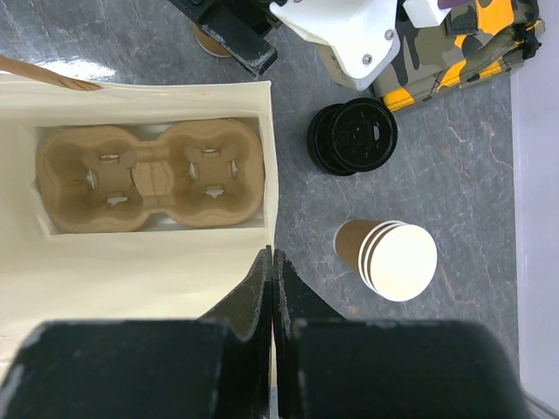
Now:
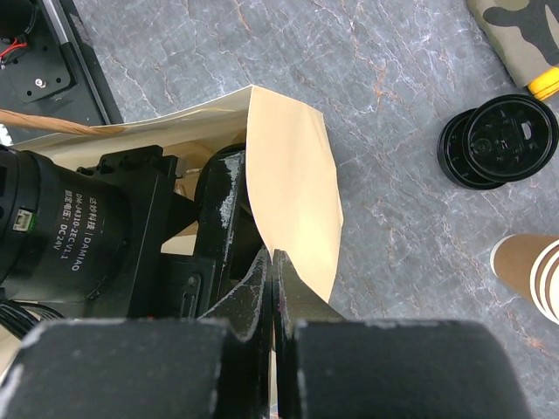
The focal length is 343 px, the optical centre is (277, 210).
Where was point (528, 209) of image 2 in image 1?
[367, 200]
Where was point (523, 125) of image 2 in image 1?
[374, 127]
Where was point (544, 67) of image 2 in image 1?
[396, 85]
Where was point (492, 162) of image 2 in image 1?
[348, 153]
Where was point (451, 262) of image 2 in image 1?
[302, 236]
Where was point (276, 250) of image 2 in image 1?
moved
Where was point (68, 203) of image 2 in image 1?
moved
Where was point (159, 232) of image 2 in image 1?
moved
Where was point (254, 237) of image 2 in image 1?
moved
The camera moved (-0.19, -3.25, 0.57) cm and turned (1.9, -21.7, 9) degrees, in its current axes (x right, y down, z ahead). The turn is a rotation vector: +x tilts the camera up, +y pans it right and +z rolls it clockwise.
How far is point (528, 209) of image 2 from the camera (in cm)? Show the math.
In image 1: (367, 200)
Lens distortion: small
With the camera's turn undone = (367, 200) rotated by (-1.9, 21.7, -9) degrees = (526, 182)
Disparity in y = 182 - 209 = -27 px
Pixels from centre = 182 - 210 = -28 px
Depth = (focal length * move down - pixels from centre * move ahead) / disparity = (343 * (-3.25) - (-28) * 0.57) / (-27) = (-1114.75 - (-15.96)) / (-27) = -1098.79 / (-27) = 40.7 cm
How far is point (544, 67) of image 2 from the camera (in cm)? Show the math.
In image 1: (396, 85)
Lens distortion: small
With the camera's turn undone = (396, 85) rotated by (-1.9, 21.7, -9) degrees = (541, 39)
Disparity in y = 39 - 67 = -28 px
Pixels from centre = 39 - 210 = -171 px
Depth = (focal length * move down - pixels from centre * move ahead) / disparity = (343 * (-3.25) - (-171) * 0.57) / (-28) = (-1114.75 - (-97.47)) / (-28) = -1017.28 / (-28) = 36.3 cm
